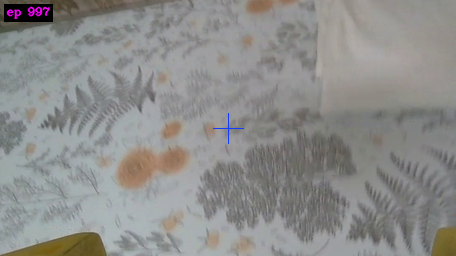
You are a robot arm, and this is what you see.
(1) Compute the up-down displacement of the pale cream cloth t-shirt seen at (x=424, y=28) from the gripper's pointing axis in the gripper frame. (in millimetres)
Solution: Go 14 mm up.
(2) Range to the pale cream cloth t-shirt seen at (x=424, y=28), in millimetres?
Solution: The pale cream cloth t-shirt seen at (x=424, y=28) sits about 343 mm away.
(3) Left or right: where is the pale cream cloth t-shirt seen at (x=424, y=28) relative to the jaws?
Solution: Right.
